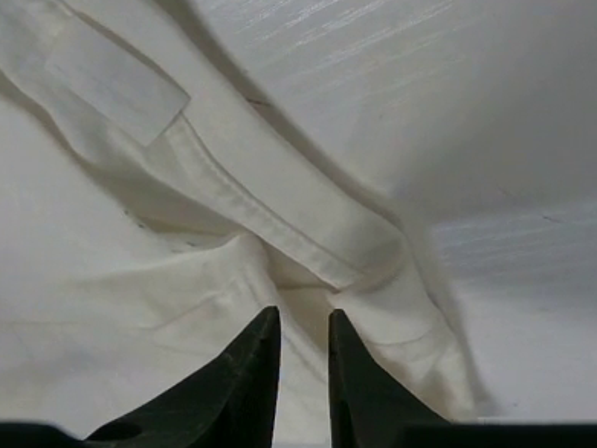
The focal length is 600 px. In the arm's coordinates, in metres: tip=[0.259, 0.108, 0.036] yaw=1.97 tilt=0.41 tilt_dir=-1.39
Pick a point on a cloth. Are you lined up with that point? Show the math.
Cloth: pixel (63, 210)
Where the gripper would land: (332, 269)
Error right in the picture ≈ -0.088 m
Error up in the picture ≈ -0.004 m
Picture right, in the arm's axes = (cos(yaw), sin(yaw)) = (cos(1.97), sin(1.97)) = (-0.389, 0.921)
Picture up, in the arm's axes = (-sin(yaw), cos(yaw)) = (-0.921, -0.389)
Move = error right × picture right + error up × picture up = -0.088 × (-0.389, 0.921) + (-0.004) × (-0.921, -0.389) = (0.038, -0.079) m
New position = tip + move = (0.259, 0.108) + (0.038, -0.079) = (0.297, 0.029) m
Distance to move = √(0.038² + (-0.079)²) = 0.088 m
Lined up (within 0.02 m)? 0.088 ≥ 0.02, so no
